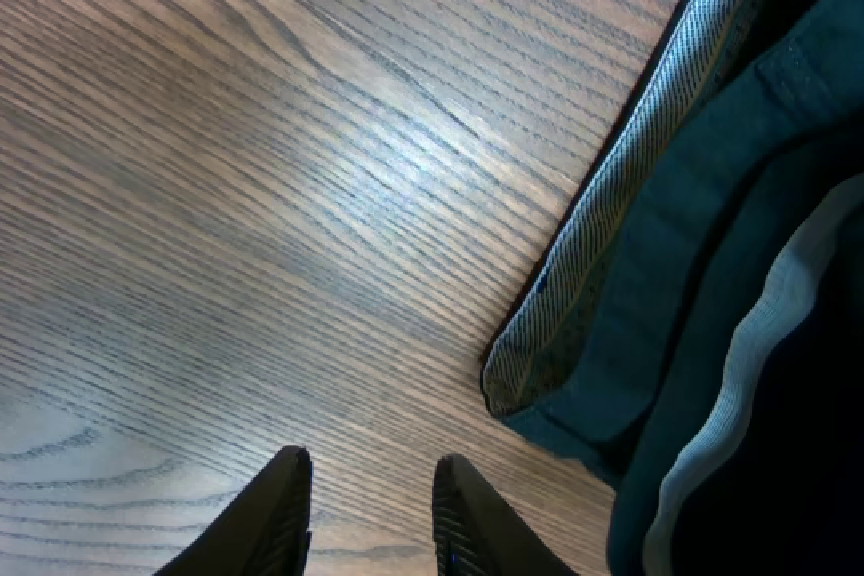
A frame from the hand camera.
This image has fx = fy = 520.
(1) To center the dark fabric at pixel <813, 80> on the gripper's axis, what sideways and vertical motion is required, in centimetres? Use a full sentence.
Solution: In the tool frame, pointing the fingers straight at the dark fabric at pixel <813, 80> calls for a shift of 16.7 cm right and 5.7 cm up.
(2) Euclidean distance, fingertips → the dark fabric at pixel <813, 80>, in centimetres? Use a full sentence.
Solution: From the end effector fingertips to the dark fabric at pixel <813, 80> it is 22.6 cm.
